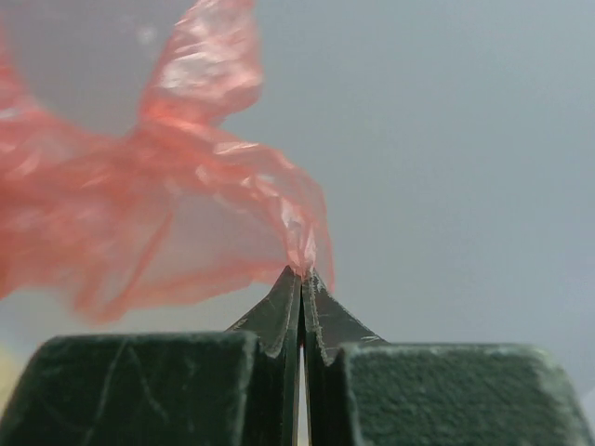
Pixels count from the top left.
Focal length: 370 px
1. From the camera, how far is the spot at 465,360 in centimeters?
roughly 3.2 cm
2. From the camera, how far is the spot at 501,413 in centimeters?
roughly 2.9 cm
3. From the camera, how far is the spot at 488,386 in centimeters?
roughly 3.1 cm
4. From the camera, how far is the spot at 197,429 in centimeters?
roughly 2.9 cm
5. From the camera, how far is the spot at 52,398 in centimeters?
roughly 3.1 cm
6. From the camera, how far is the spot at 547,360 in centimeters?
roughly 3.2 cm
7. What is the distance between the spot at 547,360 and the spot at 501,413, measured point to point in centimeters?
roughly 0.7 cm
